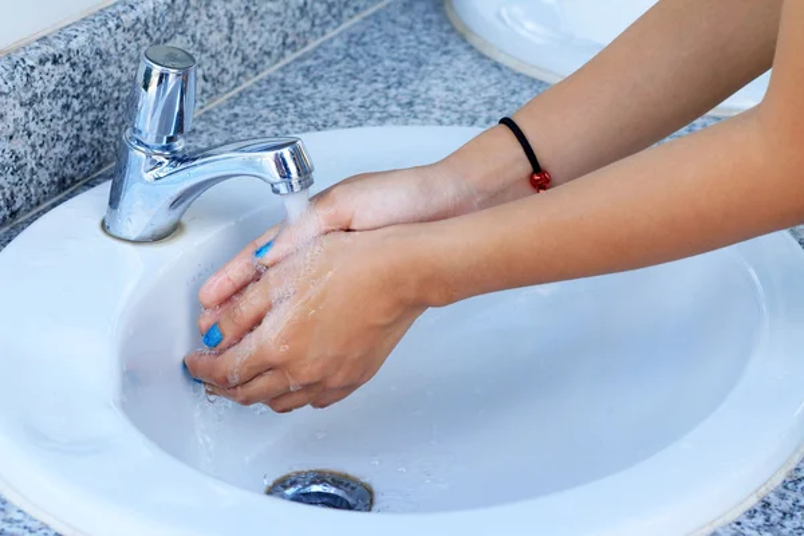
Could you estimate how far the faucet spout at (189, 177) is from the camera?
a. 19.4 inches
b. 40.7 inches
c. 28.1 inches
b. 40.7 inches
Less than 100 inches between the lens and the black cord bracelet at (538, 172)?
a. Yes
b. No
a. Yes
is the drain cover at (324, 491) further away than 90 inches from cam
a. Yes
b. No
b. No
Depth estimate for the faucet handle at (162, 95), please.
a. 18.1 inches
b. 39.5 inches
b. 39.5 inches
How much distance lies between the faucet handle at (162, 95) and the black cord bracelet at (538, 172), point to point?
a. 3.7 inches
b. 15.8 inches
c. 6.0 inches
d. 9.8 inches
d. 9.8 inches
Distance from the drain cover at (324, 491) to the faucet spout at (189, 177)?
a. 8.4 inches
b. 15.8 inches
a. 8.4 inches
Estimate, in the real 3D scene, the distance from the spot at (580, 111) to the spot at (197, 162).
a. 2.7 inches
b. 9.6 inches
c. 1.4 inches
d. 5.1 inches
b. 9.6 inches
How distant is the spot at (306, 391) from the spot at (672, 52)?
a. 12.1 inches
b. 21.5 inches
a. 12.1 inches
